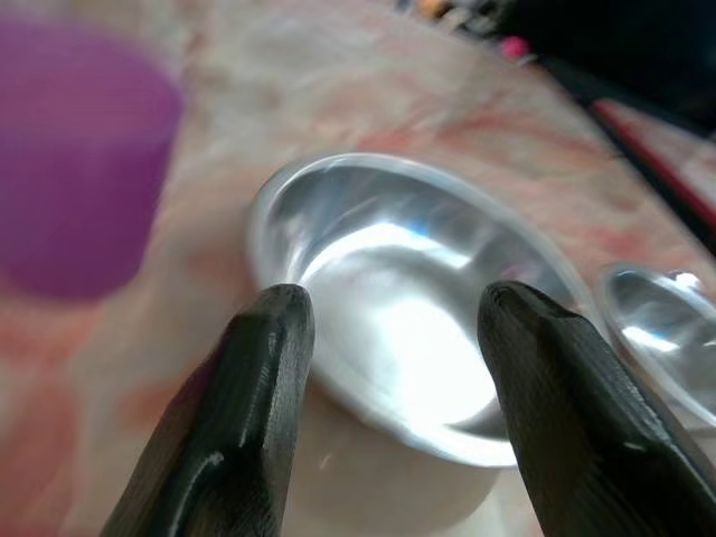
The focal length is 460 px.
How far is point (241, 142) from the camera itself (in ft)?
0.941

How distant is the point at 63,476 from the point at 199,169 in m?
0.166

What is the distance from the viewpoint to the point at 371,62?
500mm

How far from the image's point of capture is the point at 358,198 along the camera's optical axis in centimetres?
22.4

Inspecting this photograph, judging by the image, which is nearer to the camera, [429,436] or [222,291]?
[429,436]

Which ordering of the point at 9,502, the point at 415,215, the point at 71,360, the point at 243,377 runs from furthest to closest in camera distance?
1. the point at 415,215
2. the point at 71,360
3. the point at 9,502
4. the point at 243,377

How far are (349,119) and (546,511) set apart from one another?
0.347 meters

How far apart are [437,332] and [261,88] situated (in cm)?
24.4

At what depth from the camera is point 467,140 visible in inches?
17.42

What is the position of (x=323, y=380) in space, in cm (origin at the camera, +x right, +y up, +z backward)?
(-1.2, -3.5, -14.5)

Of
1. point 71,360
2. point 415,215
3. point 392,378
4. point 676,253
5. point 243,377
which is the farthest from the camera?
point 676,253

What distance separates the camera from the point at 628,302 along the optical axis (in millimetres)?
275

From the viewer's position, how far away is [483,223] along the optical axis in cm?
24.8

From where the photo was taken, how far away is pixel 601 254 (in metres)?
0.381

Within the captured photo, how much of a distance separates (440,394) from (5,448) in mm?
154

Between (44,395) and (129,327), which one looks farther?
(129,327)

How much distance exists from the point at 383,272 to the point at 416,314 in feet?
0.092

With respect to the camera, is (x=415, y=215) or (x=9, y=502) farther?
(x=415, y=215)

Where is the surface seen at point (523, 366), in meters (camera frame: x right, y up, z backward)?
(0.028, -0.016, -0.079)

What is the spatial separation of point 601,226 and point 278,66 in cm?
33.0

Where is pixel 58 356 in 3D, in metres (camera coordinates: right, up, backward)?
(-0.104, -0.029, -0.154)

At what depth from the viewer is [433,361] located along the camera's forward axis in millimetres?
210

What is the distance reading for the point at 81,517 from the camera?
0.416ft
